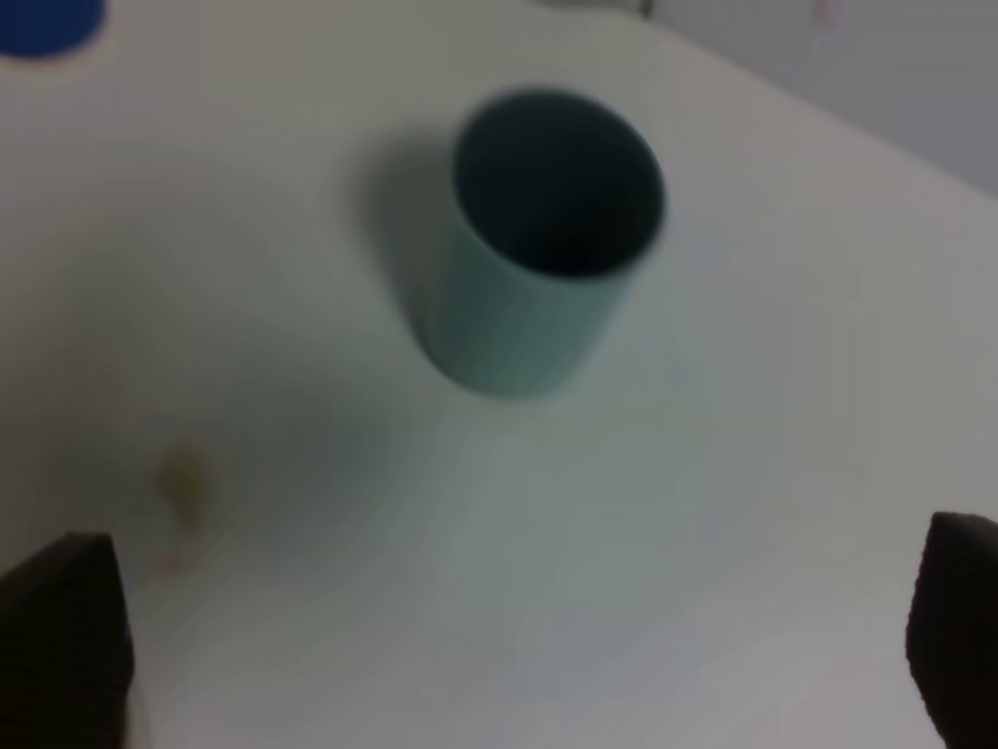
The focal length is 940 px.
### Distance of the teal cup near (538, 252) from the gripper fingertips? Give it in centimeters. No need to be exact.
roughly 24 cm

